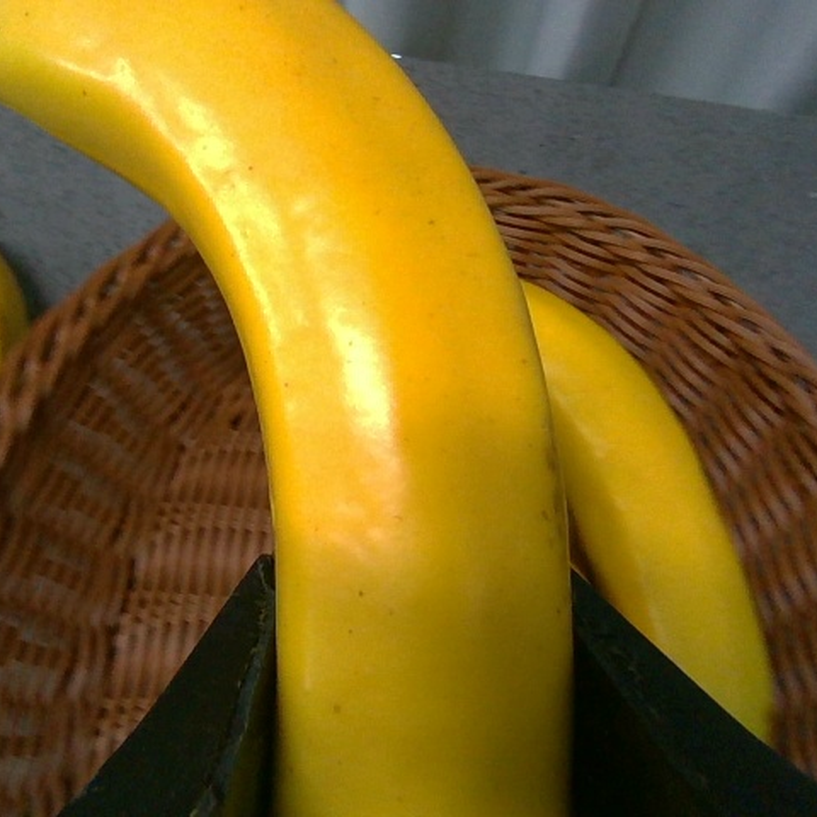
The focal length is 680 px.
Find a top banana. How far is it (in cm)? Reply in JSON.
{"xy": [327, 199], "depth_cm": 7.2}
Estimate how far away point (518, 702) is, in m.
0.070
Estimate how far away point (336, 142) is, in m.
0.073
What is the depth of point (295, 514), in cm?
7.4
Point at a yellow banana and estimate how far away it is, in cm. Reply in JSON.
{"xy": [640, 501], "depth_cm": 20.1}
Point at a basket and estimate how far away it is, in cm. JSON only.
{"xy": [92, 523], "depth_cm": 21.2}
